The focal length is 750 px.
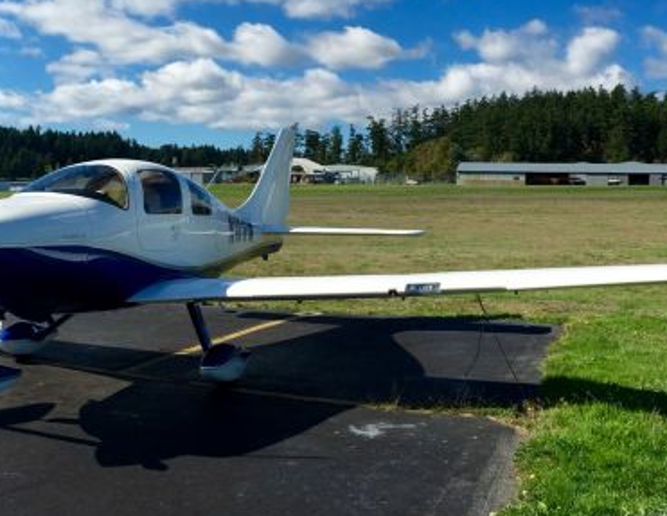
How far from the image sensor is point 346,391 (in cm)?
829

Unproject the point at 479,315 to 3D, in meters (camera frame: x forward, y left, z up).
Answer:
(12.73, -2.43, -0.95)

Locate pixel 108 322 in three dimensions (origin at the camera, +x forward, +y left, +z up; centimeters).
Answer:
(1213, 368, -106)

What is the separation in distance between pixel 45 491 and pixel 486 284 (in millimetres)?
4351

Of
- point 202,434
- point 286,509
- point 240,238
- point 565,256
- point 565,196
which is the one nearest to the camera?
point 286,509

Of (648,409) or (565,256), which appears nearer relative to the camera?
(648,409)

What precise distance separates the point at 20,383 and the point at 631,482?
254 inches

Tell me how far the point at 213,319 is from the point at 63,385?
429cm

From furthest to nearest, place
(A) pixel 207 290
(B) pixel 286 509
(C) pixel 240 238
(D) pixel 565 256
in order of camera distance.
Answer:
(D) pixel 565 256 > (C) pixel 240 238 > (A) pixel 207 290 > (B) pixel 286 509

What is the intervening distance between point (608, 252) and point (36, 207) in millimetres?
18904

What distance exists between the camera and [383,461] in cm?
614

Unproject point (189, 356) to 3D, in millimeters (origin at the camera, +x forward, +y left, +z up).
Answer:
(9796, 1892, -1291)

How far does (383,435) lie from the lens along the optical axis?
6777 millimetres

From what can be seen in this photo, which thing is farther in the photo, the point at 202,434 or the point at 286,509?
the point at 202,434

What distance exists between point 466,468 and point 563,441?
3.07ft

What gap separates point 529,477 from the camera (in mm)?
5681

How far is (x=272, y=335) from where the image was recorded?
37.1 ft

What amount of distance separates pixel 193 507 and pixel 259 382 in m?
3.50

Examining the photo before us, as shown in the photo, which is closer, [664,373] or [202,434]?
[202,434]

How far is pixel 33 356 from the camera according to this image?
9.58 metres

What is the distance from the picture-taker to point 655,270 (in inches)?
290

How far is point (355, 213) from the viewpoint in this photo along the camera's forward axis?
45088mm

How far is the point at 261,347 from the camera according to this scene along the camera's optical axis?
10.4 meters
